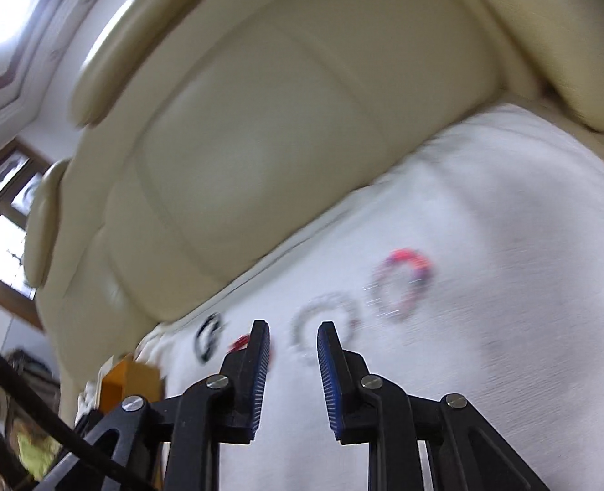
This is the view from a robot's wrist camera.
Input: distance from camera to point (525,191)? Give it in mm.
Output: About 165 mm.
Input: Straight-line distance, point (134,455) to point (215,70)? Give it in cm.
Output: About 36.5 cm.
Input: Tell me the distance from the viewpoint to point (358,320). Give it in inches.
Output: About 8.4 in.
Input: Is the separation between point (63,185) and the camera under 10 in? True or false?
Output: False.
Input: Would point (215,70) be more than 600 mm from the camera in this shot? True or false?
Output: False.
